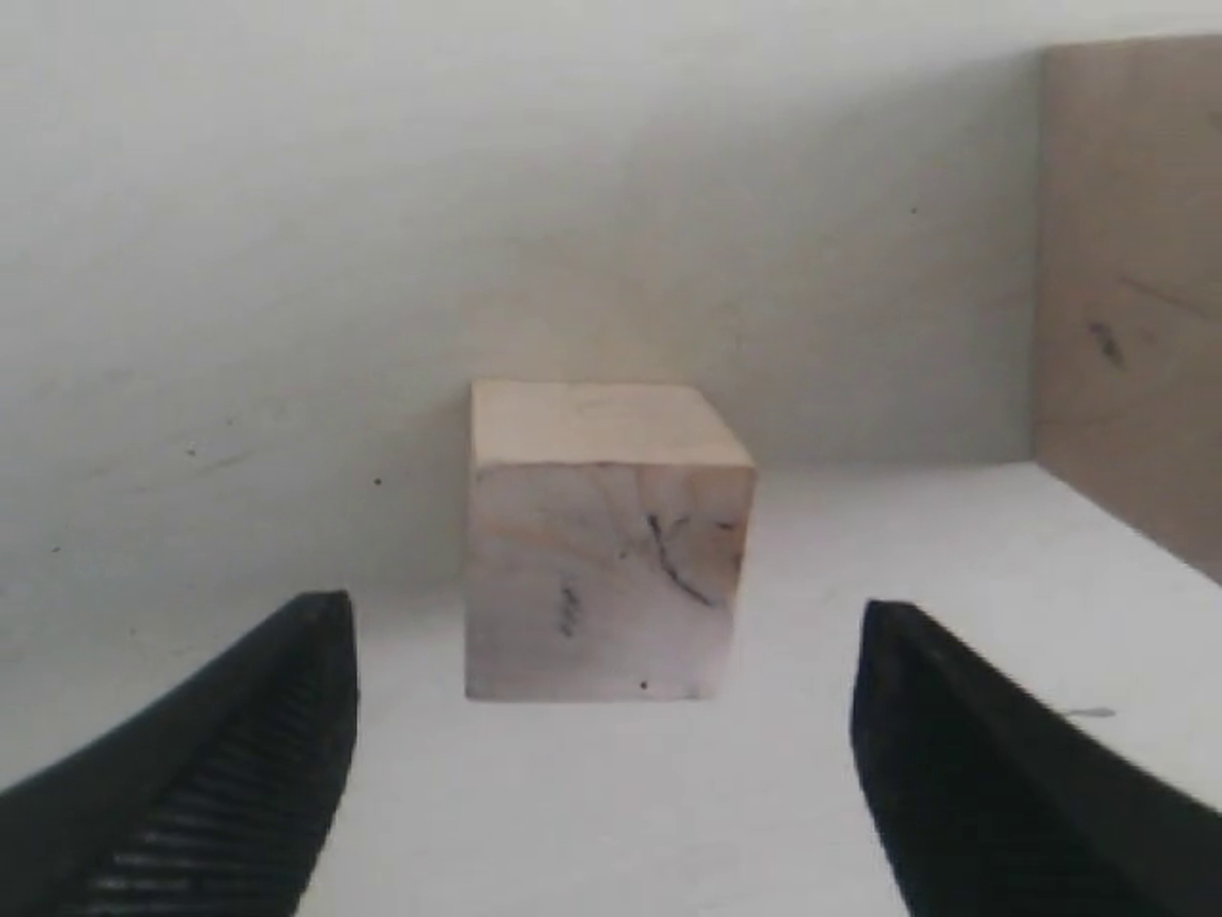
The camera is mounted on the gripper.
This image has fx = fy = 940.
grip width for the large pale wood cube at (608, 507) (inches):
1.6
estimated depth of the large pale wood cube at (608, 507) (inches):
5.2
